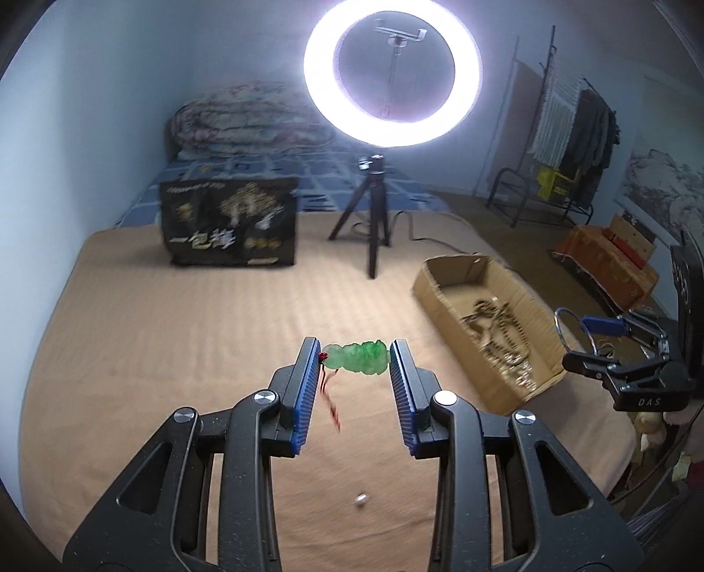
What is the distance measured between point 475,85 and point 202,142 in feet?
3.250

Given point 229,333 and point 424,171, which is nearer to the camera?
point 229,333

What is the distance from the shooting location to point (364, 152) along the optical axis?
1.292 meters

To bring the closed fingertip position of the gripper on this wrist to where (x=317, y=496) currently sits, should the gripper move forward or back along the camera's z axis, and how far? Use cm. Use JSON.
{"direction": "forward", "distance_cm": 6.0}

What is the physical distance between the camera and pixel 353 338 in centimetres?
35.2

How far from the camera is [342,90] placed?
12.54 inches

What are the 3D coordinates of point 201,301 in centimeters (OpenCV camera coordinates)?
(-22.1, 3.4, 35.3)

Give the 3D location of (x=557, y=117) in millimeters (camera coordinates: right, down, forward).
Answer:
(1521, -1196, 1313)

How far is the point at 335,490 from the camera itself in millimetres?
198

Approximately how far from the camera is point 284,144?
102.0cm

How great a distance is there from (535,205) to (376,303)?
2558 mm

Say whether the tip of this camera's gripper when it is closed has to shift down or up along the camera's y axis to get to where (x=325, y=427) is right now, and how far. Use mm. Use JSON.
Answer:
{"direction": "down", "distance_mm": 121}

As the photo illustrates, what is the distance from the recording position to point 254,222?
1.319 ft

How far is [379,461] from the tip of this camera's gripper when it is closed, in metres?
0.181

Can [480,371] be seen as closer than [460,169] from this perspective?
Yes

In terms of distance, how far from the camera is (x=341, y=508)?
0.184 meters

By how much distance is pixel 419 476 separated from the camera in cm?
21.7

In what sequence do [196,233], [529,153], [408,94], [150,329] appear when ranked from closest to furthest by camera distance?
[150,329] < [408,94] < [196,233] < [529,153]

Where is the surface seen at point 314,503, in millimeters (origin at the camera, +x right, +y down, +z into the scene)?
(-36, 208, 184)

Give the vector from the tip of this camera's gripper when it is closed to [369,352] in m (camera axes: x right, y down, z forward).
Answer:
(0.008, -0.001, -0.012)

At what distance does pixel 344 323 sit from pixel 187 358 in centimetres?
21.6

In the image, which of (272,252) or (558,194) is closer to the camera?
(272,252)

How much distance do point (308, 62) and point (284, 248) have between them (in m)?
0.292

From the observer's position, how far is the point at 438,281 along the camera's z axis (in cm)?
45.0

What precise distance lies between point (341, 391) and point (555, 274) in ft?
5.198

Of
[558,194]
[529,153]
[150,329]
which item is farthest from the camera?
[558,194]

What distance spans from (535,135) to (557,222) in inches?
45.44
